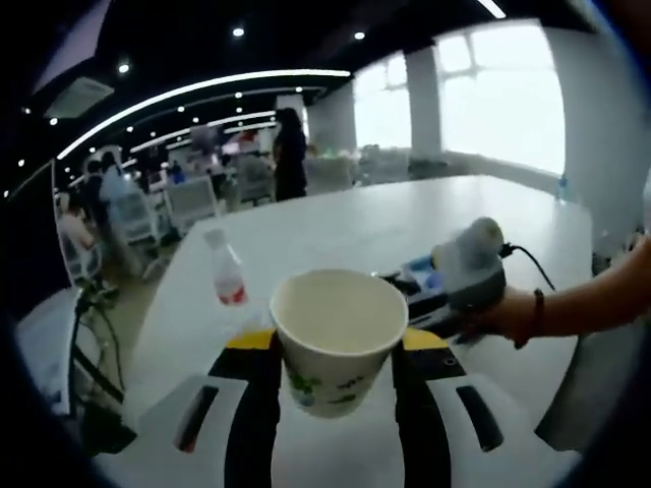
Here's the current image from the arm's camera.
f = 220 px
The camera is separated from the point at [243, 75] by 2.74 m.
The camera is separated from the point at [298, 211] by 0.87 m.
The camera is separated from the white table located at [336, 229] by 0.67 m.
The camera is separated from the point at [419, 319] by 0.20 m.
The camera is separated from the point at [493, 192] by 1.03 m.
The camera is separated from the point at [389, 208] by 0.83 m.
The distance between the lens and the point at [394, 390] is 0.20 m.
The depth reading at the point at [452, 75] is 1.86 m.
